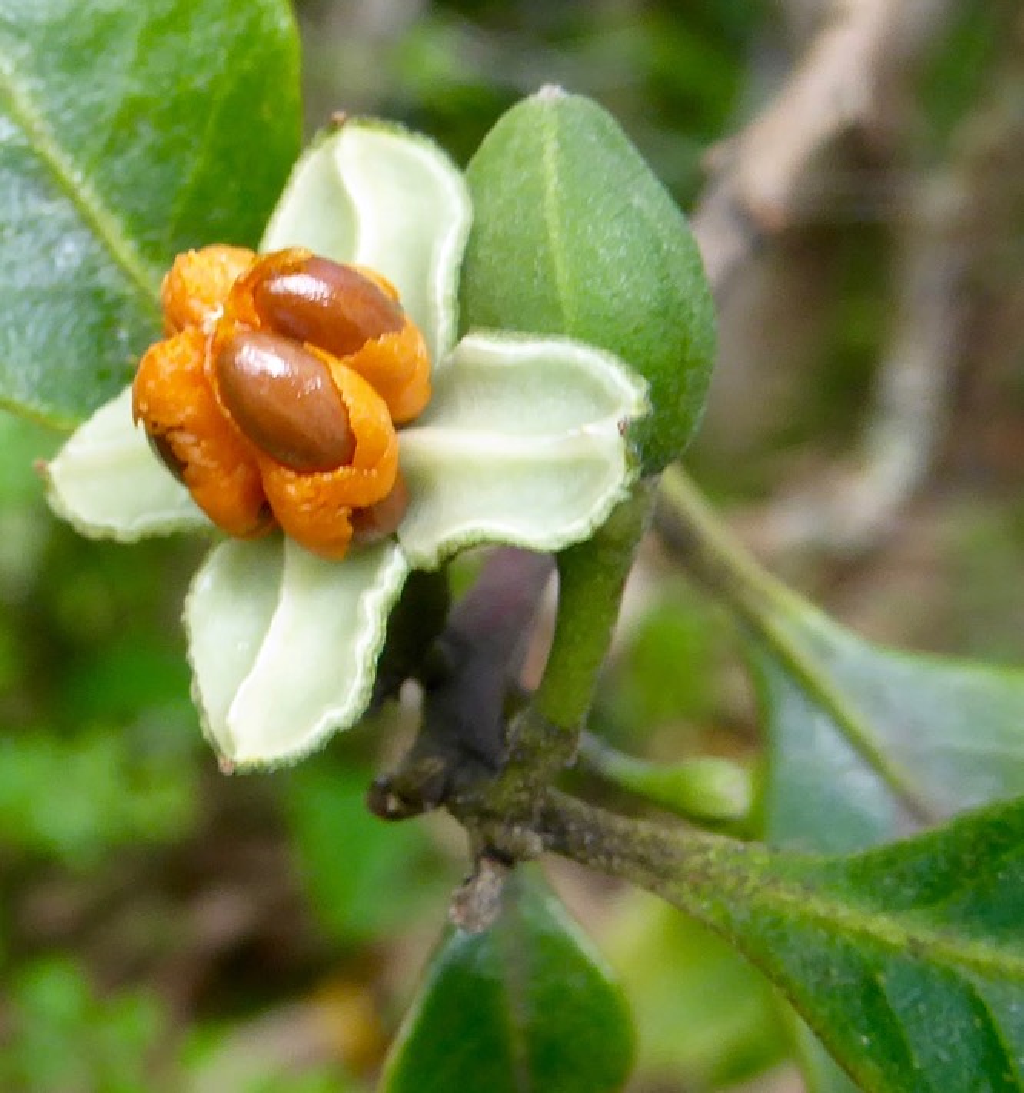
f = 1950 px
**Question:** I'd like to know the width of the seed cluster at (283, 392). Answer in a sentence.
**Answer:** A grasp on the seed cluster at (283, 392) requires a jaw opening of about 11 millimetres.

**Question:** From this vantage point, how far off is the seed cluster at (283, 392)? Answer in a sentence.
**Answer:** In camera coordinates, the seed cluster at (283, 392) has a depth of 74 millimetres.

